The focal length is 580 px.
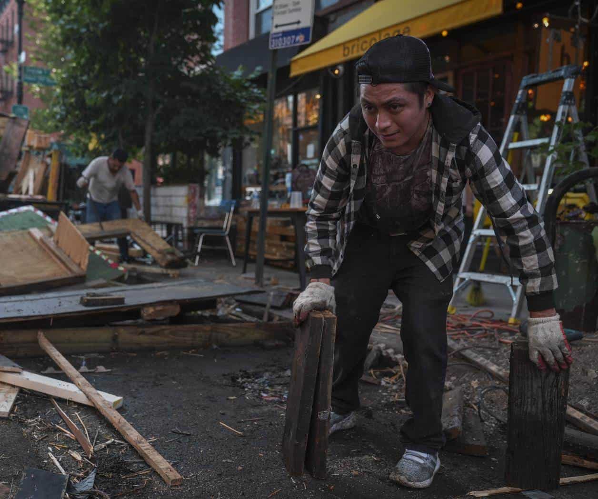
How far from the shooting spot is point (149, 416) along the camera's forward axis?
10.5 ft

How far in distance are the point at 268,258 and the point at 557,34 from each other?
4.92 meters

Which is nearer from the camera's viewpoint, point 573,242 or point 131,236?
point 573,242

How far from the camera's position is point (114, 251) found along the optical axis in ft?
31.4

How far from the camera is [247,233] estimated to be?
26.1 ft

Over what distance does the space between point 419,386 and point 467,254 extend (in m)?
3.24

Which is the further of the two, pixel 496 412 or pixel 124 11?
pixel 124 11

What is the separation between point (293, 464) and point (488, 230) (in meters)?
3.67

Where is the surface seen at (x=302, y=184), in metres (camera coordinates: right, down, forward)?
(0.05, -0.88, 7.91)

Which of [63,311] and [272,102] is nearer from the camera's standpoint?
[63,311]

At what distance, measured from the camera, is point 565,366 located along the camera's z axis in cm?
230

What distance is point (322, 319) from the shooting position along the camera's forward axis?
2.27m

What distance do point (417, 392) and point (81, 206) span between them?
1046cm

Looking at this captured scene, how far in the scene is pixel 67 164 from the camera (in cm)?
1349

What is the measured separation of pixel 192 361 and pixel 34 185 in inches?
339

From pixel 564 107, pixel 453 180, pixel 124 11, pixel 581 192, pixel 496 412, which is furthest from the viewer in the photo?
pixel 124 11

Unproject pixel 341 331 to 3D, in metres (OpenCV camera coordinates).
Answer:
(0.20, 0.39, 2.79)

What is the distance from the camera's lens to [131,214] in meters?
14.0

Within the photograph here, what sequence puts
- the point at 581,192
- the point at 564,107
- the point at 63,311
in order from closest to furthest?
the point at 63,311, the point at 564,107, the point at 581,192

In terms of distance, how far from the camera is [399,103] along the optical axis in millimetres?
2219

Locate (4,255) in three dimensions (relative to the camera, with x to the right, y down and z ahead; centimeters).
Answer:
(-290, 6, 570)

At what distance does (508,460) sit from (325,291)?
105cm

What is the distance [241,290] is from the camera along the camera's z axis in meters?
5.01
